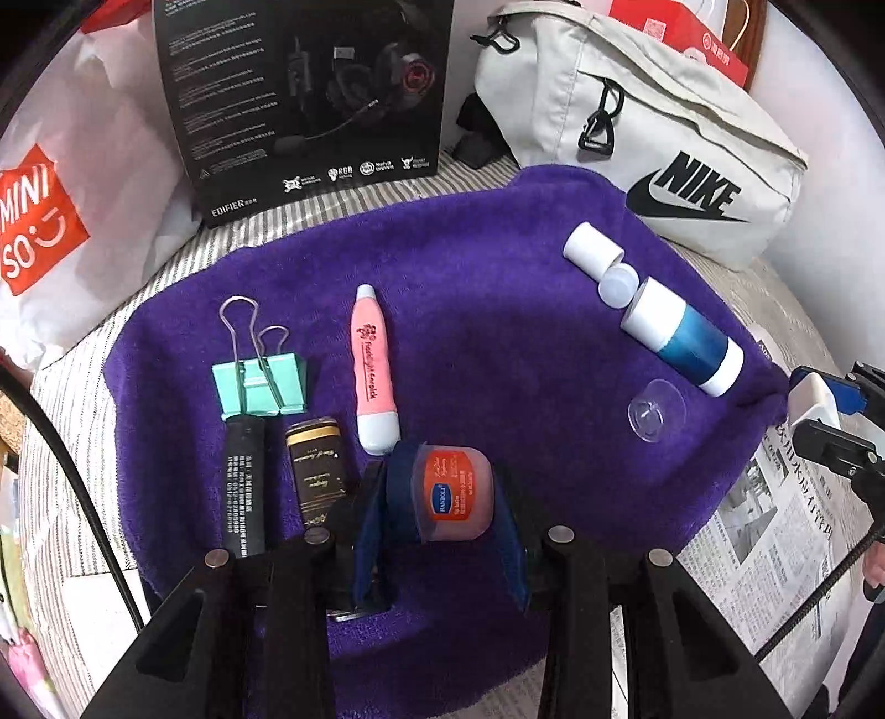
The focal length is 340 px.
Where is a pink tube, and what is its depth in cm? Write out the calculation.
Location: (373, 371)
Edge pixels: (354, 372), (389, 367)
Span in pixels = sqrt((389 - 354)**2 + (372 - 367)**2) = 35 px
Physical span ~ 1.5 cm
Depth = focal length * physical span / span in pixels = 340 * 1.5 / 35 = 14.6 cm
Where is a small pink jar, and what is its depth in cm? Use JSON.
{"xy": [454, 492], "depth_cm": 10.8}
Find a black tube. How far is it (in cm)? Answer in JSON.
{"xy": [244, 488], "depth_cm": 11.3}
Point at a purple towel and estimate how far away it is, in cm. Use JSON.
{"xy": [487, 310], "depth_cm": 17.8}
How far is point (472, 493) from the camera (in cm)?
10.8
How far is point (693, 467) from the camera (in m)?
0.137
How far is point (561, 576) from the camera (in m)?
0.066
